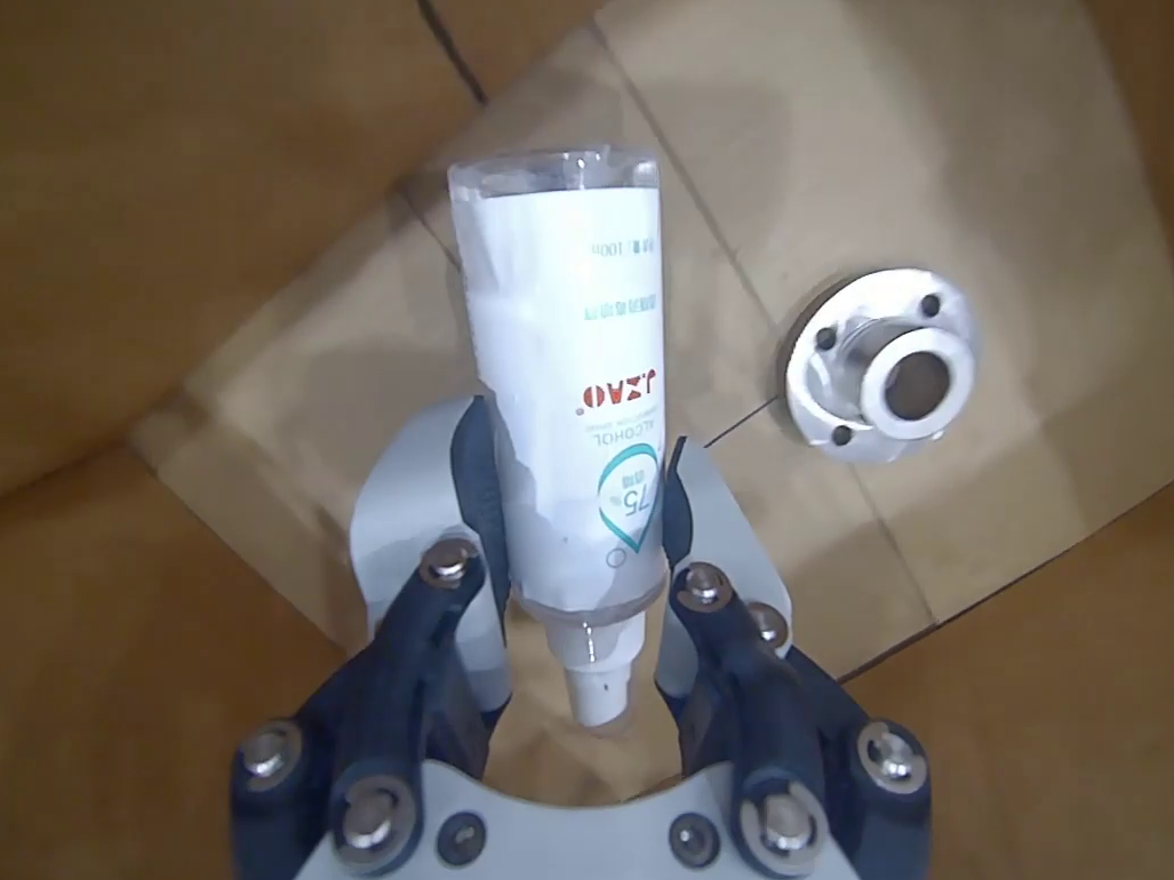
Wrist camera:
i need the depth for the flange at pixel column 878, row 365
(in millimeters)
140 mm.
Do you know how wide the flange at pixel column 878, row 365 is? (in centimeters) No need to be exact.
5 cm.
